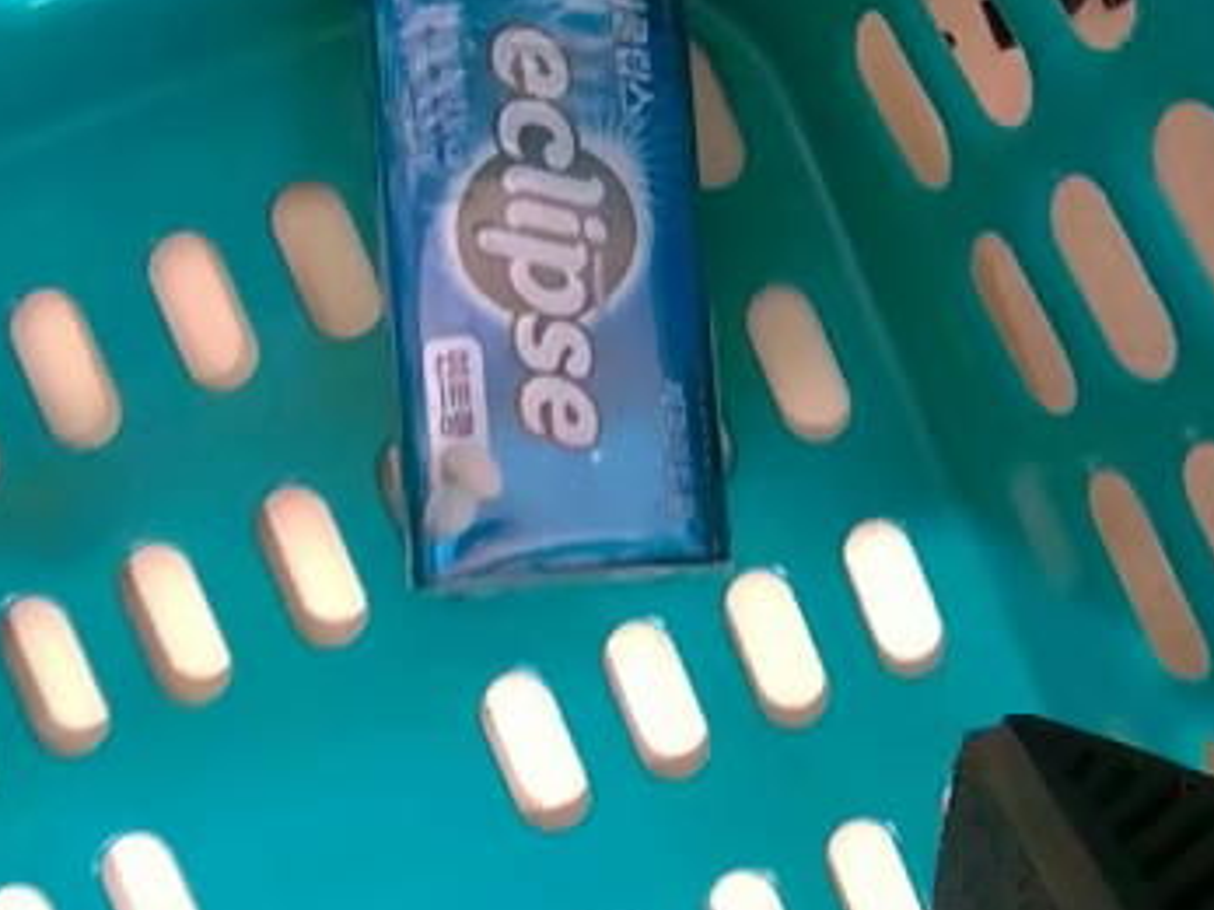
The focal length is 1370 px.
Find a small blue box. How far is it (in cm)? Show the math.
Position in the image: (537, 134)
Opposite edges: (389, 271), (695, 247)
Apparent size = √((695 − 389)² + (271 − 247)²) = 307 px
True size ≈ 3.7 cm
Depth = focal length × true size / apparent size = 1370 × 3.7 / 307 = 16.5 cm
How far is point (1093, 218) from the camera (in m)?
0.14
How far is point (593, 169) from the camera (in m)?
0.17
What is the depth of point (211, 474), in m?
0.19
